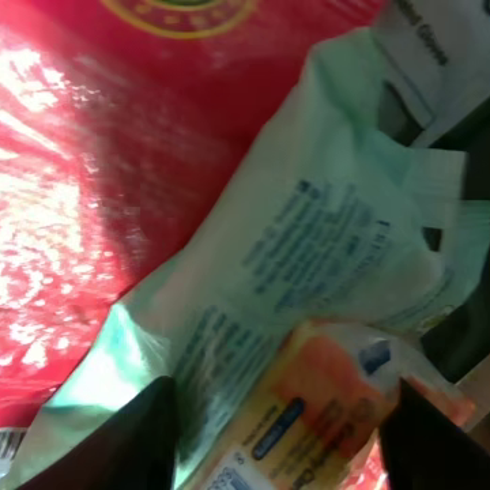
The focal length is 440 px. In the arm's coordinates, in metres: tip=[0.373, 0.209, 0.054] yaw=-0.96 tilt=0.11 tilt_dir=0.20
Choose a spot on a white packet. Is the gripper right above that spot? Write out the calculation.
White packet: at (236, 287)
Where the gripper would land: (269, 401)
Offset right in the picture ≈ -0.007 m
Offset up in the picture ≈ 0.027 m
Picture right, in the arm's axes = (cos(yaw), sin(yaw)) = (cos(-0.96), sin(-0.96)) = (0.574, -0.819)
Picture up, in the arm's axes = (-sin(yaw), cos(yaw)) = (0.819, 0.574)
Move = offset right × picture right + offset up × picture up = -0.007 × (0.574, -0.819) + 0.027 × (0.819, 0.574) = (0.018, 0.021) m
New position = tip + move = (0.373, 0.209) + (0.018, 0.021) = (0.391, 0.230) m
Length of the move = √(0.018² + 0.021²) = 0.028 m
Lined up (within 0.02 m)? 0.028 ≥ 0.02, so no
